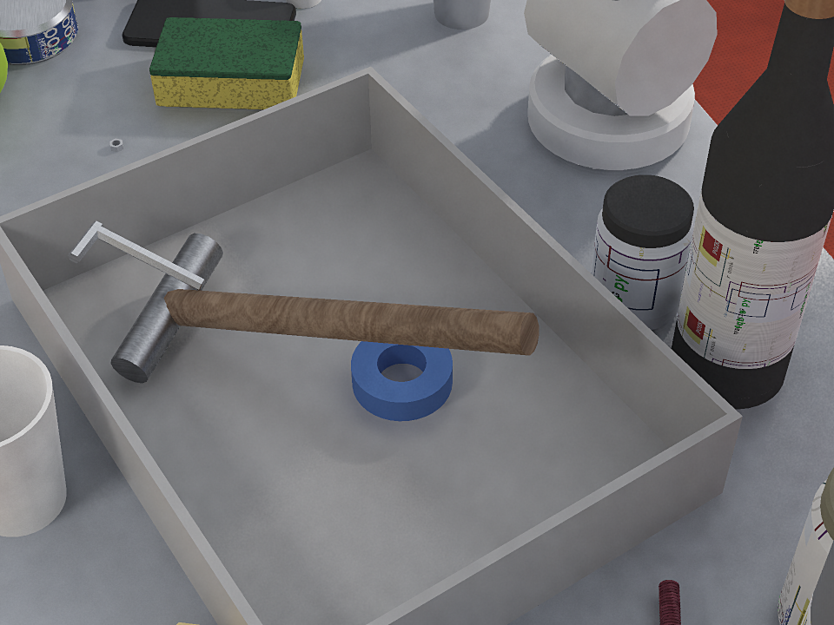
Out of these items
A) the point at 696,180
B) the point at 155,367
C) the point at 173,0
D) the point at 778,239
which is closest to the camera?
the point at 778,239

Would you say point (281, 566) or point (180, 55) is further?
point (180, 55)

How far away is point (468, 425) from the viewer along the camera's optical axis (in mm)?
861

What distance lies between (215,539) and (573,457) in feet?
0.74

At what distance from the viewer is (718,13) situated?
9.056ft

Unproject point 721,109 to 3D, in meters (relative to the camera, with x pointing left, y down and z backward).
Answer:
(-0.575, -0.383, -2.547)

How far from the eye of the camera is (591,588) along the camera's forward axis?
782mm

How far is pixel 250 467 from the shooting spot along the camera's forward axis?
33.11 inches

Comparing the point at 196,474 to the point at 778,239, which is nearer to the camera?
the point at 778,239

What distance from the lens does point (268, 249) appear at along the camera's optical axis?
0.97 m

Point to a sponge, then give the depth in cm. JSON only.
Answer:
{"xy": [227, 62], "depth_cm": 107.0}

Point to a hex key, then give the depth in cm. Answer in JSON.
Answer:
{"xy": [134, 251], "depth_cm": 88.5}

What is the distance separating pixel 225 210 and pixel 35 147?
177 mm

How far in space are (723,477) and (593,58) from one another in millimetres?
327

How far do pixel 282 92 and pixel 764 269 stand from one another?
450 mm

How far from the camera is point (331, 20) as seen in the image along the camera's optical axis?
1.17 meters

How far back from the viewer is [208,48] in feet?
3.55

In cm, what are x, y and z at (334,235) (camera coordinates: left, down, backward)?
(6.0, -5.6, -98.3)

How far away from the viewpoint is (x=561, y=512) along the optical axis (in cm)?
72.9
